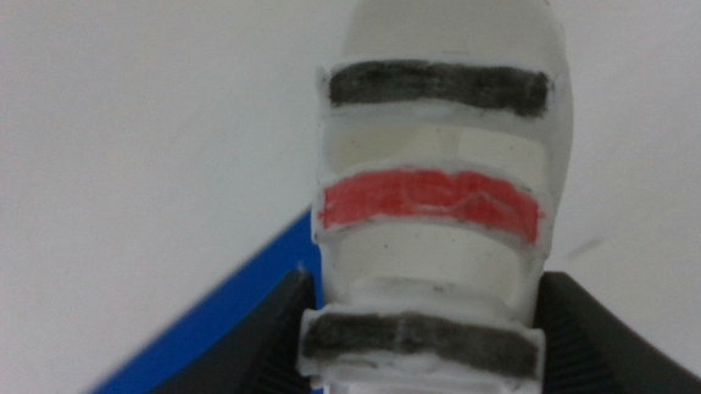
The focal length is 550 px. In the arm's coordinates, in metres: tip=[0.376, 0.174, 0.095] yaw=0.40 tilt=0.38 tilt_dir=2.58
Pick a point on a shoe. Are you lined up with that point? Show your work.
Shoe: pixel (429, 187)
Spot straight below the gripper: (416, 326)
Offset right in the picture ≈ 0.007 m
Offset up in the picture ≈ 0.032 m
Picture right, in the arm's axes = (cos(yaw), sin(yaw)) = (cos(0.40), sin(0.40)) = (0.921, 0.389)
Picture up, in the arm's axes = (-sin(yaw), cos(yaw)) = (-0.389, 0.921)
Move = offset right × picture right + offset up × picture up = 0.007 × (0.921, 0.389) + 0.032 × (-0.389, 0.921) = (-0.006, 0.032) m
Target = tip + move = (0.376, 0.174) + (-0.006, 0.032) = (0.370, 0.206) m
Length of the move = √((-0.006)² + 0.032²) = 0.033 m
Lined up (within 0.02 m)? 0.033 ≥ 0.02, so no
